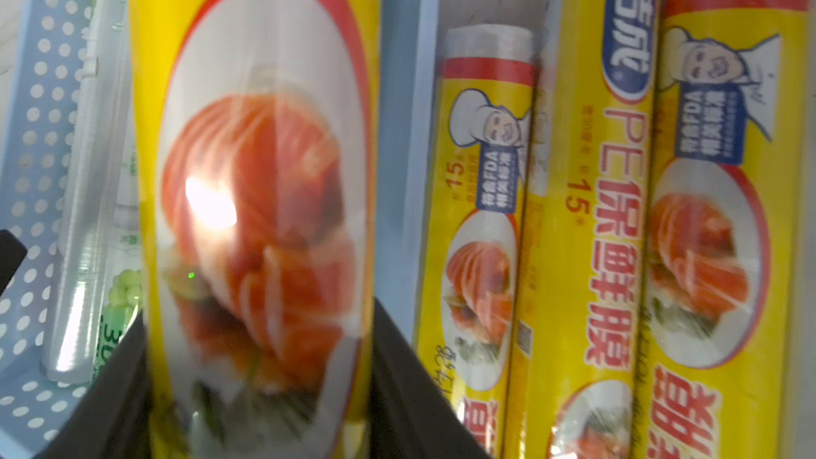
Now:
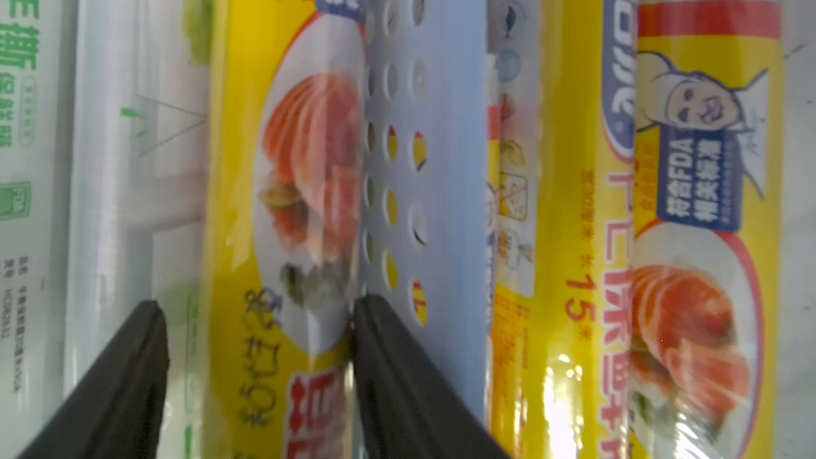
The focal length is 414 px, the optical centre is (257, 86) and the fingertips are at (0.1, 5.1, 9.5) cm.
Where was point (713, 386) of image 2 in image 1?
[711, 290]
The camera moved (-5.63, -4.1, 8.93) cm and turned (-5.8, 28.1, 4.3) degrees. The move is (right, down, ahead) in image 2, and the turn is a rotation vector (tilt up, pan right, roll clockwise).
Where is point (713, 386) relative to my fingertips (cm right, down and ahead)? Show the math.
Match in image 1: (711, 290)
Lens distortion: small
Corrected for the turn = (711, 290) rotated by (5.8, -28.1, -4.3) degrees = (404, 173)
Parallax in x = 404 - 713 = -309 px
Pixels from centre = 404 - 257 = 147 px
Depth = (focal length * move right - pixels from centre * move ahead) / parallax = (414 * (-5.63) - 147 * 8.93) / (-309) = (-2330.82 - 1312.71) / (-309) = -3643.53 / (-309) = 11.8 cm
Right of the camera: about 13.0 cm
Down from the camera: about 8.0 cm
From the fingertips = (right, down, depth) - fingertips = (13.0, 8.0, 11.8) - (0.1, 5.1, 9.5) = (12.9, 2.9, 2.3) cm
Would the fingertips close on that exact spot? no
